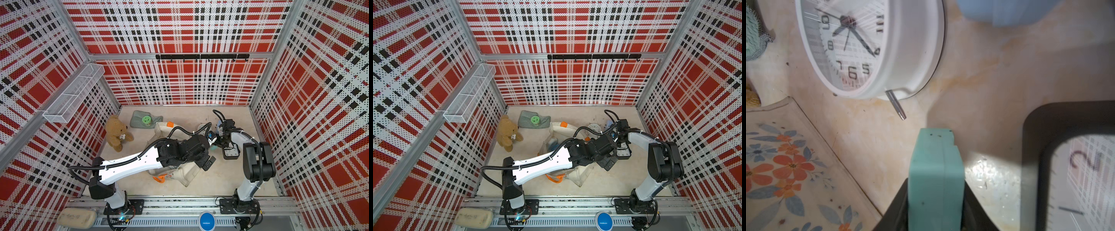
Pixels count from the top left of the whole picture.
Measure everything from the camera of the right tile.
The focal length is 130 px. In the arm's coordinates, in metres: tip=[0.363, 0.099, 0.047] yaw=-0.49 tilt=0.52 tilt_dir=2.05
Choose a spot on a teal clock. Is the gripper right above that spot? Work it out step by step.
Teal clock: pixel (935, 157)
Spot straight below the gripper: (932, 187)
Error right in the picture ~ 0.007 m
Error up in the picture ~ 0.029 m
Picture right, in the arm's axes = (cos(yaw), sin(yaw)) = (cos(-0.49), sin(-0.49)) = (0.882, -0.471)
Picture up, in the arm's axes = (-sin(yaw), cos(yaw)) = (0.471, 0.882)
Move = error right * picture right + error up * picture up = 0.007 * (0.882, -0.471) + 0.029 * (0.471, 0.882) = (0.020, 0.022) m
New position = tip + move = (0.363, 0.099) + (0.020, 0.022) = (0.383, 0.121) m
Distance to move = sqrt(0.020**2 + 0.022**2) = 0.030 m
Lined up (within 0.02 m)? 0.030 >= 0.02, so no
